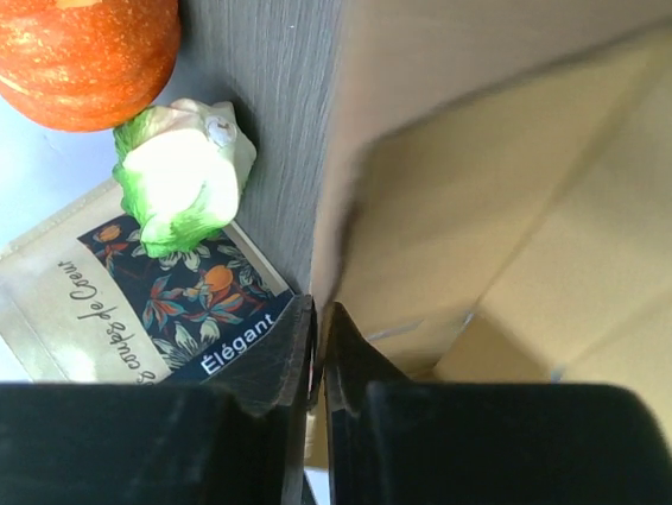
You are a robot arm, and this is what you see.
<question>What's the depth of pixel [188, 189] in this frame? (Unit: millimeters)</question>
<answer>Roughly 333 millimeters.</answer>
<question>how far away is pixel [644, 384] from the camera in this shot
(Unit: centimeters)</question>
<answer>19.8 centimeters, roughly.</answer>
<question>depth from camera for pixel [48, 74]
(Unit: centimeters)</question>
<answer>I'd say 26.7 centimeters.</answer>
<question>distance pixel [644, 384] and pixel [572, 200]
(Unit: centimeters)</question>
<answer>approx 8.7 centimeters</answer>
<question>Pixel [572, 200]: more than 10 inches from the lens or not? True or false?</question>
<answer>false</answer>
